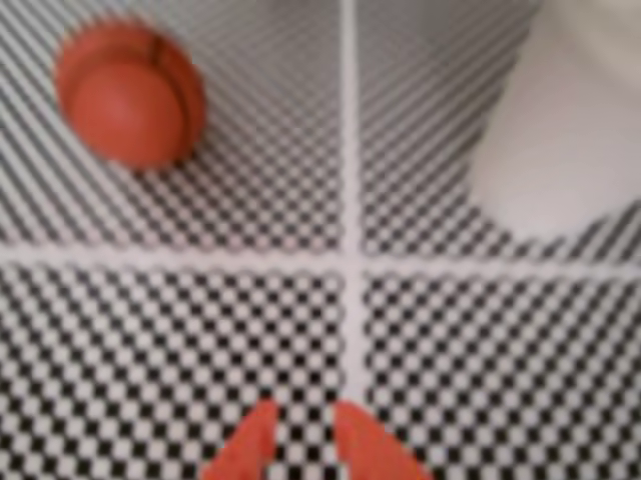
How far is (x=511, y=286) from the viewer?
16.0 cm

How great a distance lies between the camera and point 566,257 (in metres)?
0.166

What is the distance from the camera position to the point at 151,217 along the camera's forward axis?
161 mm

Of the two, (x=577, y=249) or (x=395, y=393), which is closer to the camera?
(x=395, y=393)

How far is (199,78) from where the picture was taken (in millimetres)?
145

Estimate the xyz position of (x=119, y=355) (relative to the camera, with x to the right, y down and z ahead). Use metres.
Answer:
(-0.081, 0.045, 0.142)

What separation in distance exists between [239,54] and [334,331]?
15.6 centimetres

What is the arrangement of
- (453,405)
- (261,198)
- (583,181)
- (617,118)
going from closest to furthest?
1. (617,118)
2. (583,181)
3. (453,405)
4. (261,198)

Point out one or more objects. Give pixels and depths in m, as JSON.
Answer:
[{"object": "cup", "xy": [571, 120], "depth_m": 0.105}, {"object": "ball", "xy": [130, 95], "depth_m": 0.125}]

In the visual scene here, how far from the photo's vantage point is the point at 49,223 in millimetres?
157

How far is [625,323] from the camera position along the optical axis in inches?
6.17

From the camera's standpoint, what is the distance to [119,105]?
12.5 cm

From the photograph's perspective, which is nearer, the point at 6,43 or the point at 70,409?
the point at 70,409

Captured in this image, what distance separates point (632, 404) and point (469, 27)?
21.4 cm

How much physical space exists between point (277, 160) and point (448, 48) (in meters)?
0.123

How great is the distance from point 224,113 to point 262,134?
0.076 ft

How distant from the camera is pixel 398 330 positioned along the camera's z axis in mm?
152

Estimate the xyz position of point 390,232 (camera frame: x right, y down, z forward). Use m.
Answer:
(0.034, -0.006, 0.164)
